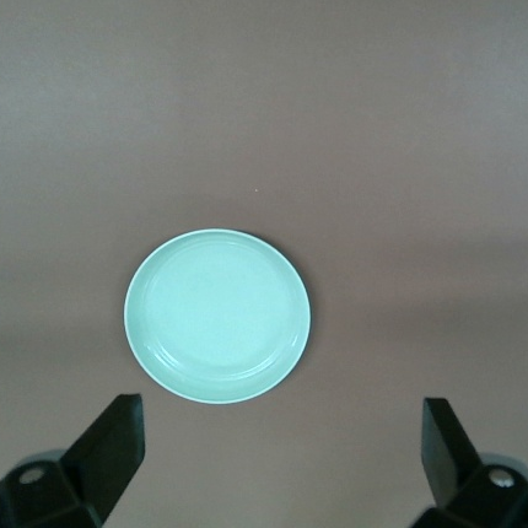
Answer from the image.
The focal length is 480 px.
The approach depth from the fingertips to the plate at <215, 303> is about 14.4 in.
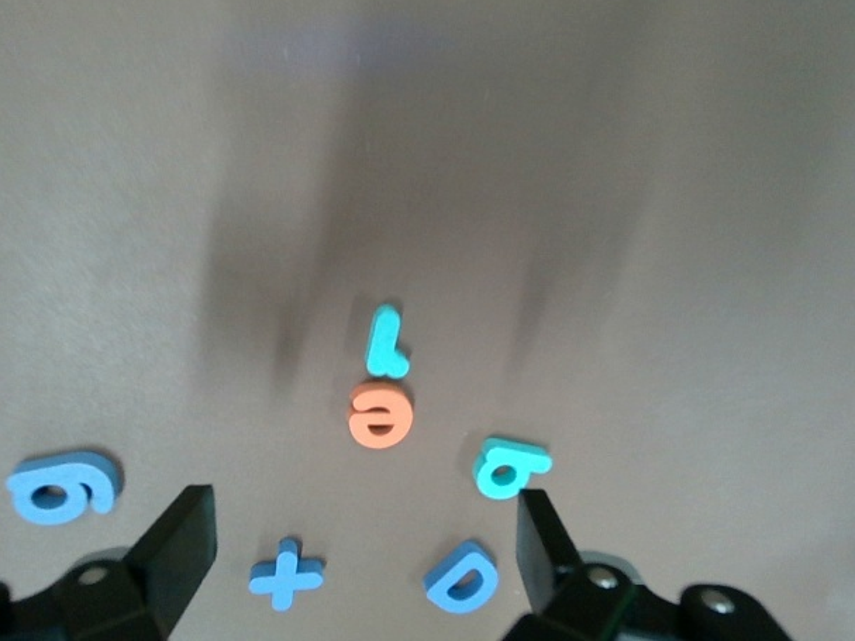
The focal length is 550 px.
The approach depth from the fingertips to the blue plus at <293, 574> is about 2.2 in.
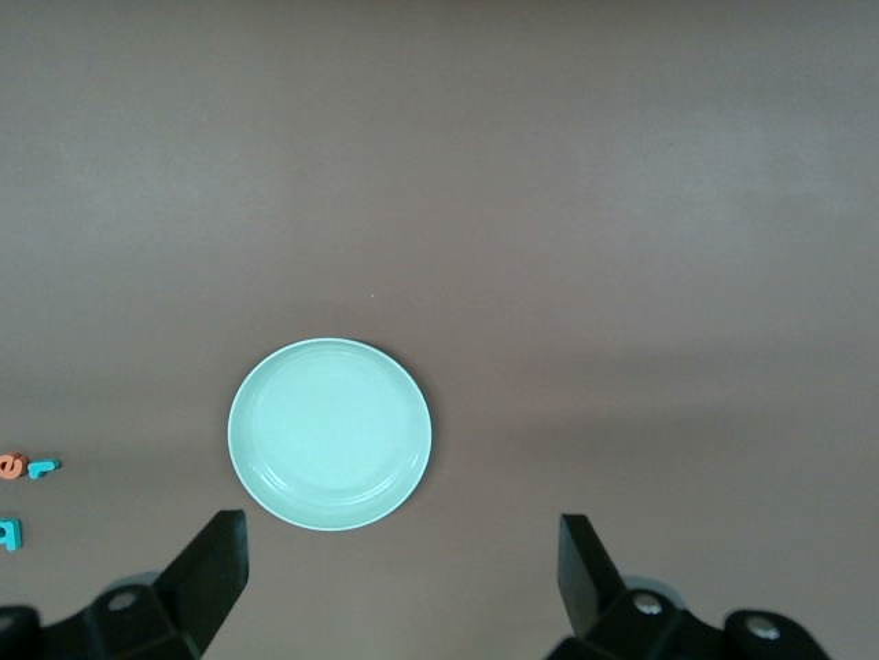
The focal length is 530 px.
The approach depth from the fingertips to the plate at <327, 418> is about 14.7 in.
